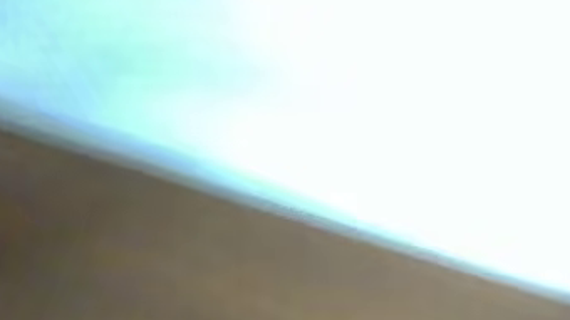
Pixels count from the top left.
### Where along the depth axis is pixel x=118, y=277, counting from the camera? No need to be exact. Spell it out.
Fifty centimetres.

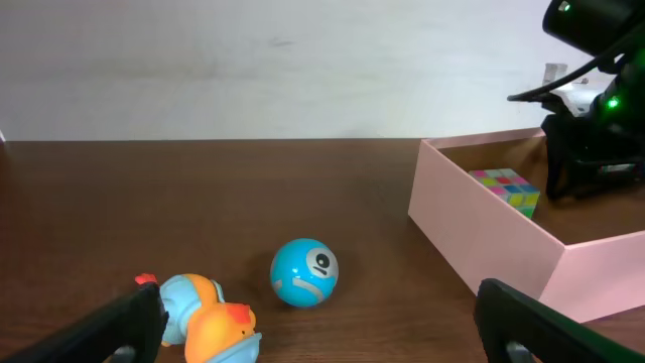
### Where along the depth axis is pixel x=235, y=166, counting from the camera? No need to be exact. Spell it out.
Fifty-two centimetres.

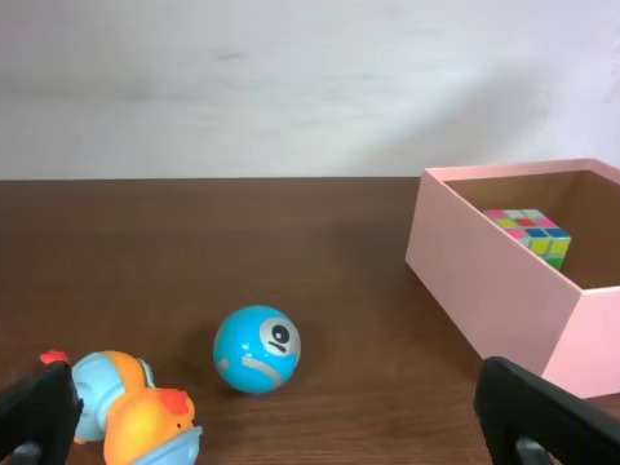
### Where along the depth axis is pixel x=451, y=390, counting from the camera? No need to be exact. Spell it out.
Thirty centimetres.

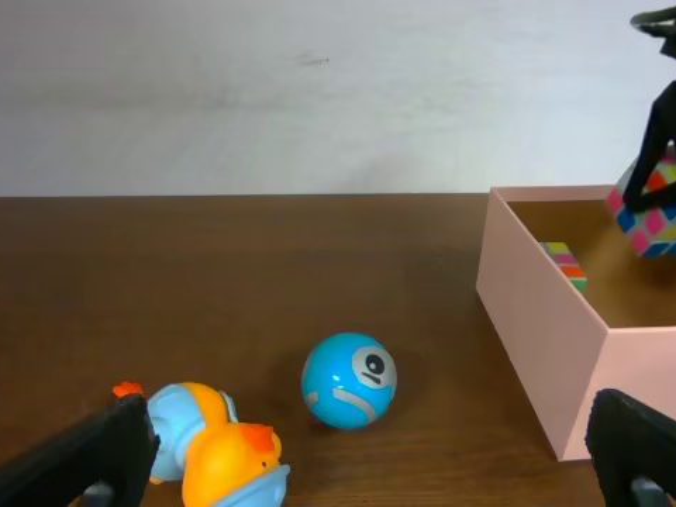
### Where along the depth axis is pixel x=382, y=111, counting from the camera? No need to be exact. Spell it out.
Fifty-seven centimetres.

